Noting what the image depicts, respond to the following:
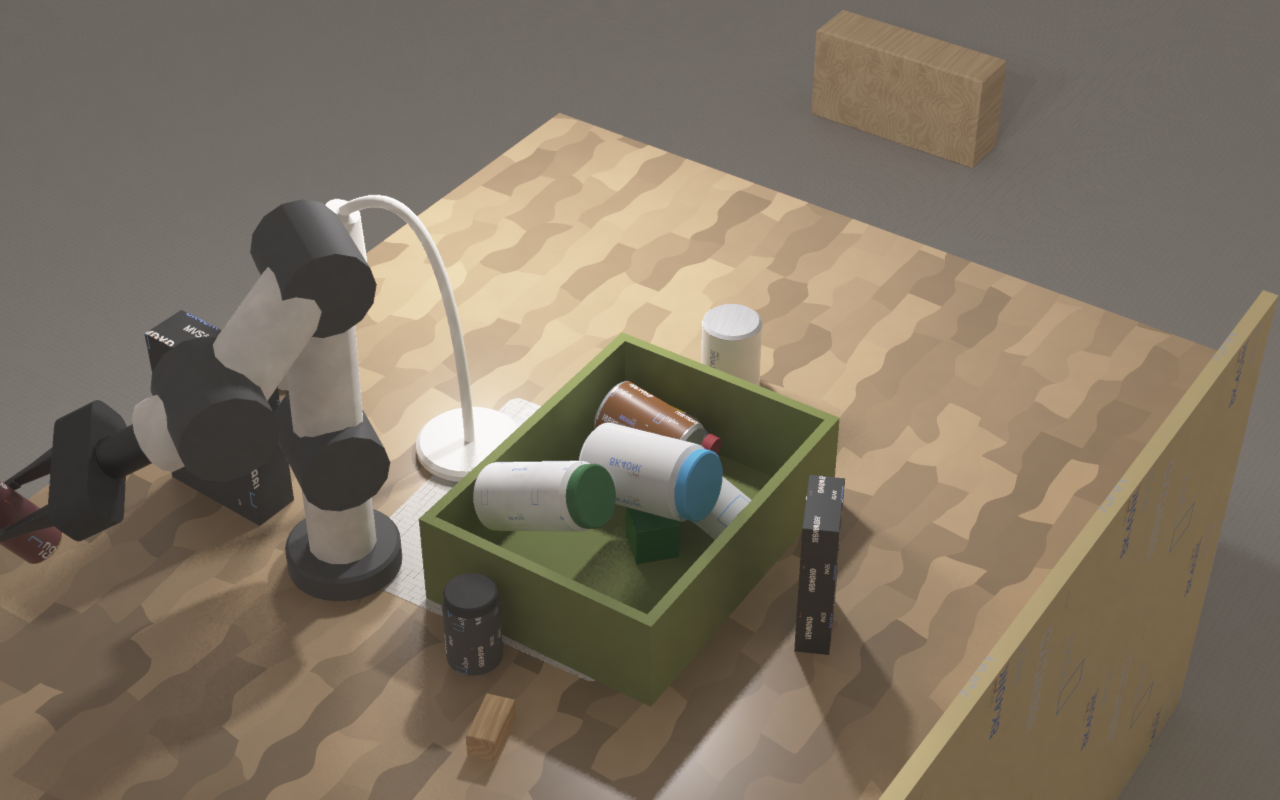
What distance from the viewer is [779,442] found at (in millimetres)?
2382

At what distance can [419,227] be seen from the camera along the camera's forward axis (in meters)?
2.262

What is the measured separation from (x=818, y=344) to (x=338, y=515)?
728 millimetres

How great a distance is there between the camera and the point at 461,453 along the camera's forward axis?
2431mm

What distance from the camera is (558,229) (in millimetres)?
2836

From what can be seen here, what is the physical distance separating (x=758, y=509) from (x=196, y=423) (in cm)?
63.0

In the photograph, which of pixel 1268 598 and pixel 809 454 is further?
pixel 1268 598

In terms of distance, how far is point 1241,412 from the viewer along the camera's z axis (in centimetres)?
260.6

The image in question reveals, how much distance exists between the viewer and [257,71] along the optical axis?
14.611 ft

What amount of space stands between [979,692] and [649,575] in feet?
1.436

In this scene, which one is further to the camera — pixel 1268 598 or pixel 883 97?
pixel 883 97

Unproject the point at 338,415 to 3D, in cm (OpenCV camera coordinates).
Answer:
(-31.8, 1.6, 212.9)

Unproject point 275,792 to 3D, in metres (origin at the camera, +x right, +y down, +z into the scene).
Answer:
(-0.370, 0.398, 2.049)

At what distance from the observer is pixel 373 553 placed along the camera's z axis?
2271 mm

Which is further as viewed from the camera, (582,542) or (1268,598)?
(1268,598)

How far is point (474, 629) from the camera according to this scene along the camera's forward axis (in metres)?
2.123

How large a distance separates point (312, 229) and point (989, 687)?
0.819 meters
